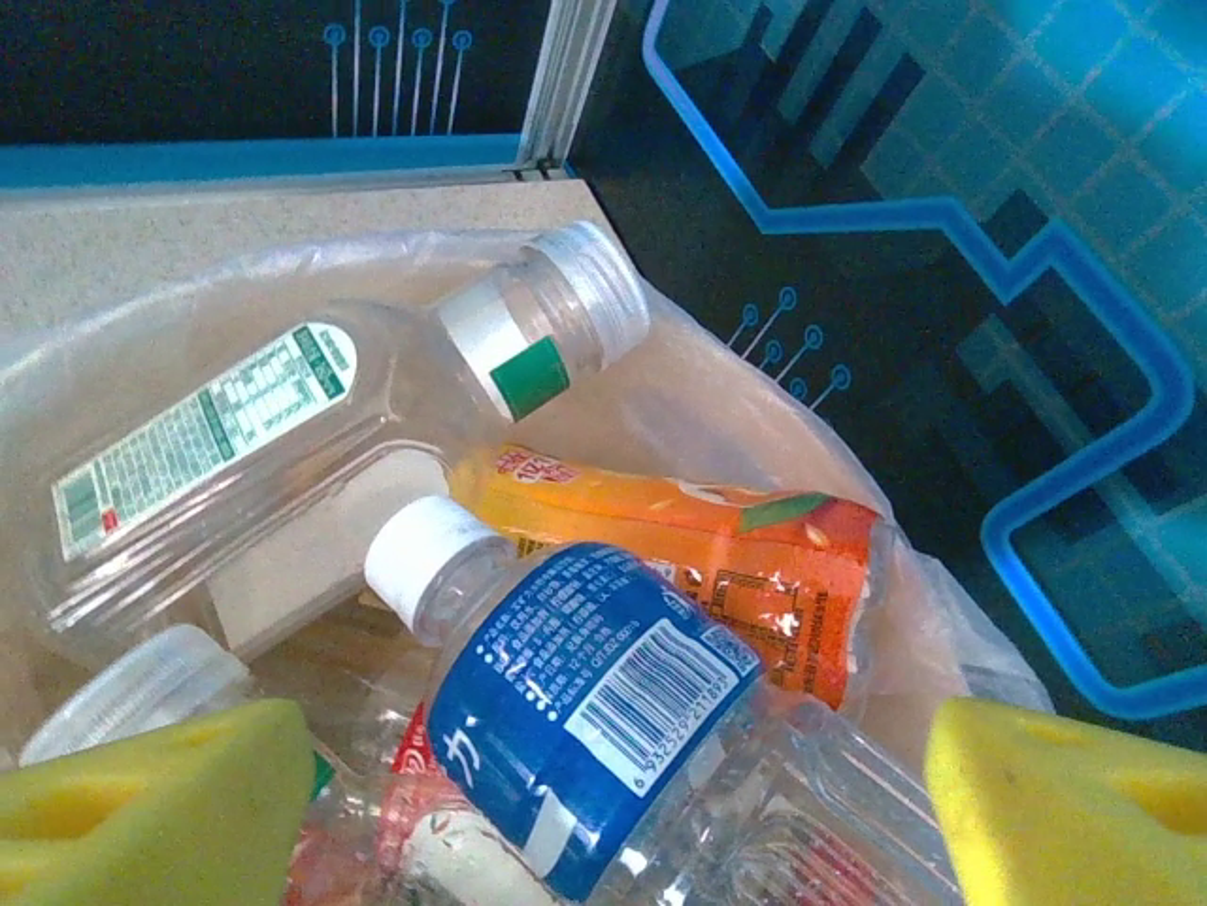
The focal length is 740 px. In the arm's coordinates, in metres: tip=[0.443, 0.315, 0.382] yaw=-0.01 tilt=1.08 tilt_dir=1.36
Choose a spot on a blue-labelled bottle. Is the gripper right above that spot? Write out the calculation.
Blue-labelled bottle: at (585, 699)
Going straight down, the gripper lands at: (524, 798)
Gap right in the image ≈ 0.008 m
Gap up in the image ≈ 0.015 m
Image right, in the arm's axes = (cos(yaw), sin(yaw)) = (cos(-0.01), sin(-0.01)) = (1.000, -0.010)
Image up, in the arm's axes = (-sin(yaw), cos(yaw)) = (0.010, 1.000)
Move = gap right * image right + gap up * image up = 0.008 * (1.000, -0.010) + 0.015 * (0.010, 1.000) = (0.008, 0.015) m
Target = tip + move = (0.443, 0.315) + (0.008, 0.015) = (0.451, 0.330) m
Length of the move = sqrt(0.008^2 + 0.015^2) = 0.017 m
Lined up (within 0.02 m)? 0.017 < 0.02, so yes
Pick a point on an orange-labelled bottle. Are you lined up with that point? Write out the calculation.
Orange-labelled bottle: at (698, 548)
Going straight down, the gripper lands at: (524, 798)
Gap right in the image ≈ 0.045 m
Gap up in the image ≈ 0.063 m
Image right, in the arm's axes = (cos(yaw), sin(yaw)) = (cos(-0.01), sin(-0.01)) = (1.000, -0.010)
Image up, in the arm's axes = (-sin(yaw), cos(yaw)) = (0.010, 1.000)
Move = gap right * image right + gap up * image up = 0.045 * (1.000, -0.010) + 0.063 * (0.010, 1.000) = (0.046, 0.063) m
Target = tip + move = (0.443, 0.315) + (0.046, 0.063) = (0.489, 0.378) m
Length of the move = sqrt(0.046^2 + 0.063^2) = 0.078 m
Lined up (within 0.02 m)? 0.078 >= 0.02, so no
